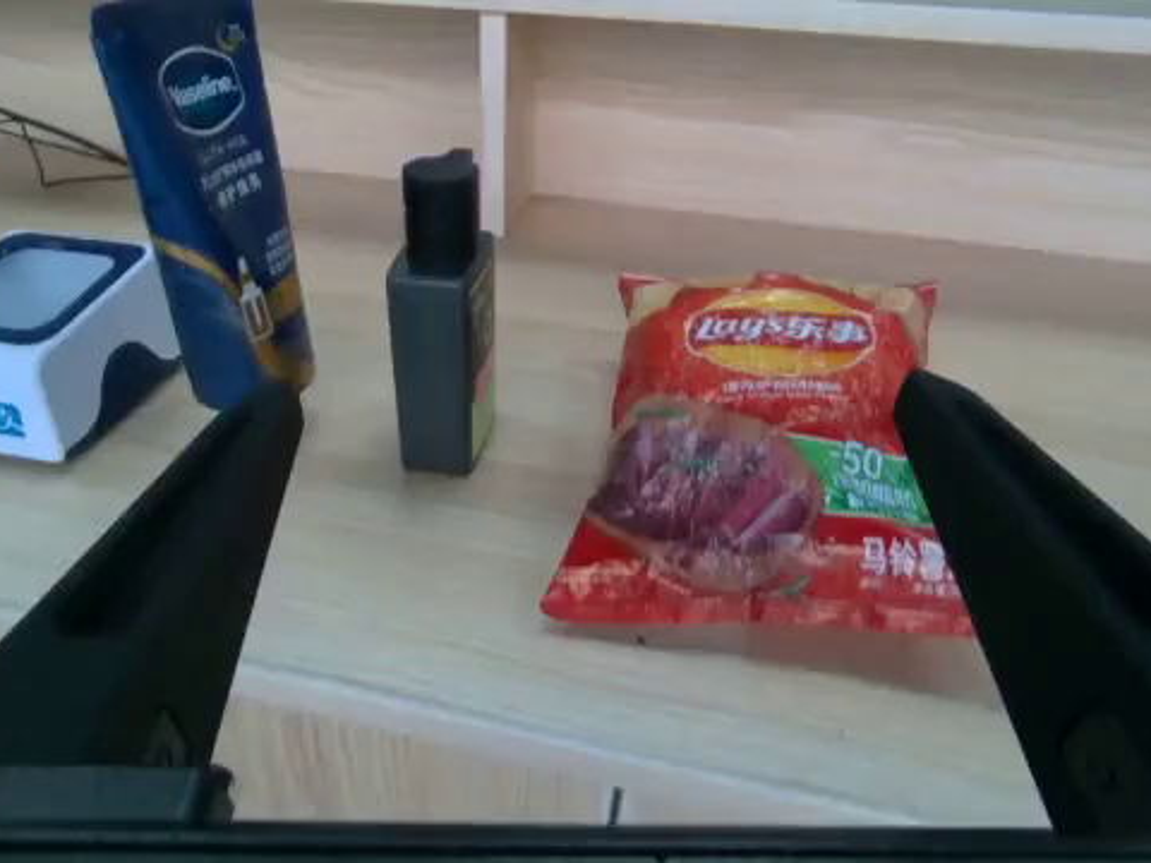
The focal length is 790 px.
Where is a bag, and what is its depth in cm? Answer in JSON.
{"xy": [754, 523], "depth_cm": 27.4}
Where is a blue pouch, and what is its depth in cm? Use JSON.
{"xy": [178, 56], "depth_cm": 27.9}
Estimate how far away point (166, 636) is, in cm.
7.6
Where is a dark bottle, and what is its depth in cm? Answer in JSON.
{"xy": [440, 279], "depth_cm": 30.9}
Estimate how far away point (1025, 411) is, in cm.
43.4
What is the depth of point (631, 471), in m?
0.297
